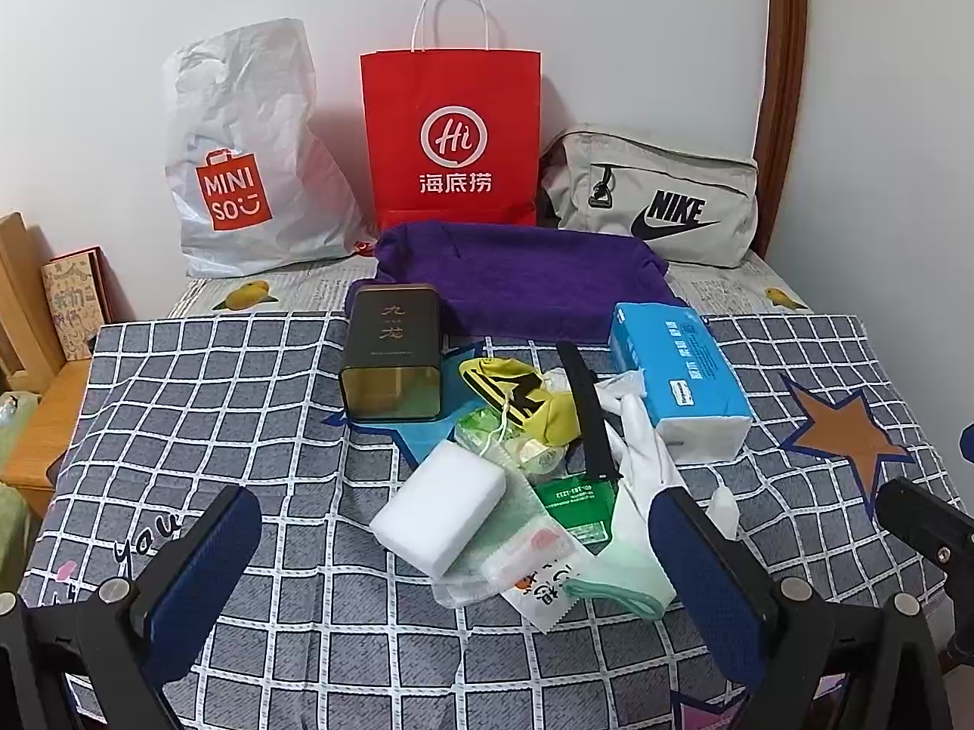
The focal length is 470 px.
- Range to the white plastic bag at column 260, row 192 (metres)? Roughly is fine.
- 0.49 metres
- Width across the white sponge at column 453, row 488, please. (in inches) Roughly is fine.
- 2 inches
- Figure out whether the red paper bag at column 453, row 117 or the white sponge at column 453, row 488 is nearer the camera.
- The white sponge
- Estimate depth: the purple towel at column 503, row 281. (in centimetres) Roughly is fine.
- 56 centimetres
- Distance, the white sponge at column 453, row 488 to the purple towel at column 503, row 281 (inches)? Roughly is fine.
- 13 inches
